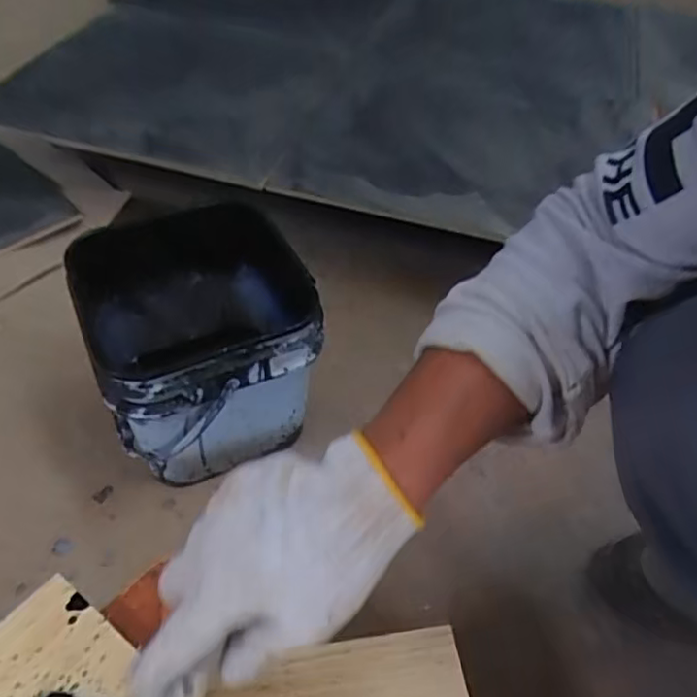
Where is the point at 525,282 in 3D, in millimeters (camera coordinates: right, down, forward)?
(105, -39, 374)

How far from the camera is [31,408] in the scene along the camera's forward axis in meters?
0.702

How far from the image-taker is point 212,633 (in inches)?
12.25

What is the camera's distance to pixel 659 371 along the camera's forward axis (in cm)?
34.3

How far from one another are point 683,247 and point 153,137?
0.731 meters

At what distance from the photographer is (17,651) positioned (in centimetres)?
43.4

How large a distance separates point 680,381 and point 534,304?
86mm

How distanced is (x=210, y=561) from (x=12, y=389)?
1.648ft

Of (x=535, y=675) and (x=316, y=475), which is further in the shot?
(x=535, y=675)

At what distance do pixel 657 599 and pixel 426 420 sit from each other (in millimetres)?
399

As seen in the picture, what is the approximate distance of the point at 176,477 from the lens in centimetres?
64.0

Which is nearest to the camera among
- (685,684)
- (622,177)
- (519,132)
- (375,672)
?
(622,177)

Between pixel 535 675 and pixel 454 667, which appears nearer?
pixel 454 667

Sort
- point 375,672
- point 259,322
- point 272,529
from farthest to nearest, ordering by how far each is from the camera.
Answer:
point 259,322, point 375,672, point 272,529

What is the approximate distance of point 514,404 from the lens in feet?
1.242

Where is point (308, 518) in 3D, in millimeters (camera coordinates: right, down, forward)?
(-20, 84, 313)

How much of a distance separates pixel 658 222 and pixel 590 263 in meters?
0.041

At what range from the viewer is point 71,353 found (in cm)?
73.8

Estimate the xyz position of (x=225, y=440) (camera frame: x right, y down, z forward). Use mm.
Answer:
(-122, 91, 630)

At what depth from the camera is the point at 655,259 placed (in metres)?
0.358

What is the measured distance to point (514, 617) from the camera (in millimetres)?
607

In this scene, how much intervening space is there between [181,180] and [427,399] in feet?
2.122

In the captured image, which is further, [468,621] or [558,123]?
[558,123]
